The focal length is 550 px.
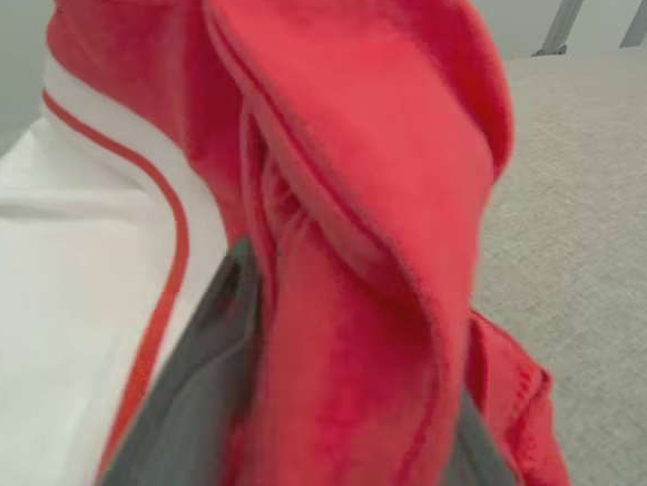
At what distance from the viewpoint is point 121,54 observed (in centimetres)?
12.1

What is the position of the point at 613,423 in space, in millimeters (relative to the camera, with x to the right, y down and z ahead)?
(92, 58, 176)

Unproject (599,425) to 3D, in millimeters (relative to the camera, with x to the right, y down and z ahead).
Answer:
(87, 58, 175)

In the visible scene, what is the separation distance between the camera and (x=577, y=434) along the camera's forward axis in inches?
6.72

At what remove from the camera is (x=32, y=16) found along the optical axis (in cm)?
50.2

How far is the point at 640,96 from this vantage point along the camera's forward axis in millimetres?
423

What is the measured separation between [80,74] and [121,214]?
0.036m

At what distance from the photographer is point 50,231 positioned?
13.2 cm

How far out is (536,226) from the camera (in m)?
0.259

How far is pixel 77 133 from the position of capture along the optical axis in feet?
0.451

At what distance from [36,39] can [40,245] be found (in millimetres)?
484

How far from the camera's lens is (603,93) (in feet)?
1.365

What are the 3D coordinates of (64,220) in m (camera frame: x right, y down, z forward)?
(-0.065, -0.006, 0.134)

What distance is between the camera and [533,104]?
38.2 cm
